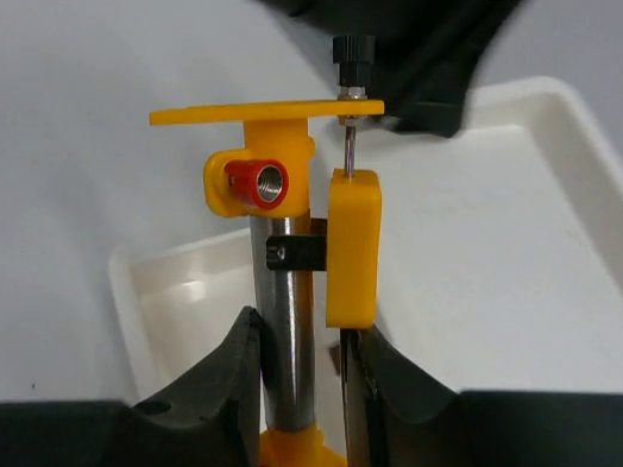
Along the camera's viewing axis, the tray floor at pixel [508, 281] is 0.291m out.
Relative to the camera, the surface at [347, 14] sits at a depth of 0.206m.
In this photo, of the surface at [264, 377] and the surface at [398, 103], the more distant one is the surface at [398, 103].
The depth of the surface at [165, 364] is 0.324m.
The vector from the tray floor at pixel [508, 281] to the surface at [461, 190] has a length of 0.066m.
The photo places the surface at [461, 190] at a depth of 0.313m.
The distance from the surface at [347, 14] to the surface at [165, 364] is 0.251m.
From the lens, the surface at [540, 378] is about 0.269m away.
